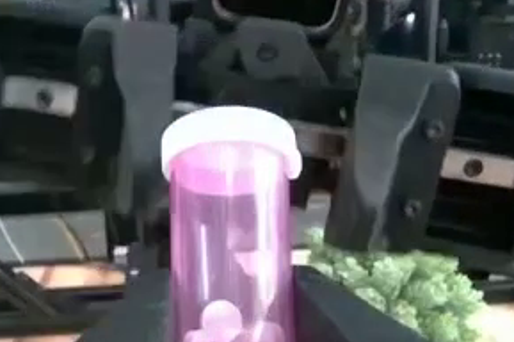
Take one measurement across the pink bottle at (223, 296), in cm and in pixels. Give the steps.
True size ≈ 2.0 cm
Endpoints: (173, 296), (292, 296)
Apparent size = 292 - 173 = 119 px
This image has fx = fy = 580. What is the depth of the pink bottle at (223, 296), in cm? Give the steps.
Distance from the camera = focal length · true size / apparent size = 580 · 2.0 / 119 = 9.7 cm
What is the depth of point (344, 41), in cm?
21.2
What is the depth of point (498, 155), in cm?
18.6
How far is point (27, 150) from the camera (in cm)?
21.9
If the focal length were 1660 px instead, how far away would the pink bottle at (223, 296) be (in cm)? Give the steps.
Distance from the camera = focal length · true size / apparent size = 1660 · 2.0 / 119 = 27.9 cm
